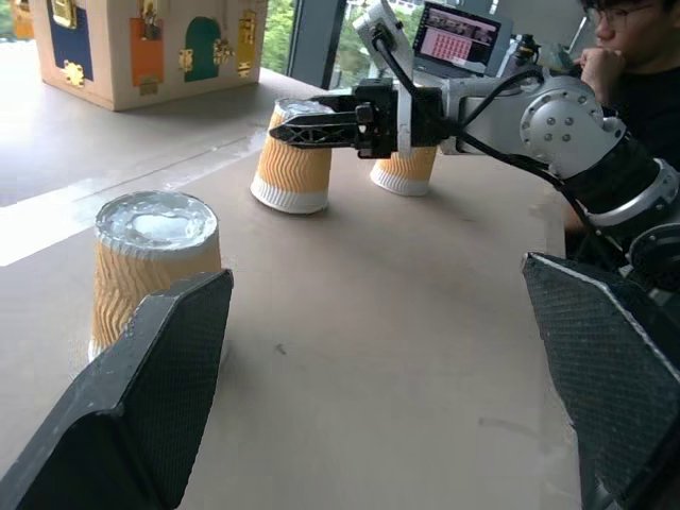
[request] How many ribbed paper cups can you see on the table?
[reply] Three cups.
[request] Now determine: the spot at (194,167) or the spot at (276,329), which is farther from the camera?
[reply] The spot at (194,167).
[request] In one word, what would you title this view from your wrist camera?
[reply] Robotics
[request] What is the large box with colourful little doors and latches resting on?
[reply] The box is resting on the grey table.
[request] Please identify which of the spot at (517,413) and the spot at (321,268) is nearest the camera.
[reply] The spot at (517,413).
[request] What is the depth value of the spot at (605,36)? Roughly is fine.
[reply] 84 cm.
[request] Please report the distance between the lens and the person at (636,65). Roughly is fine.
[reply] 83 cm.
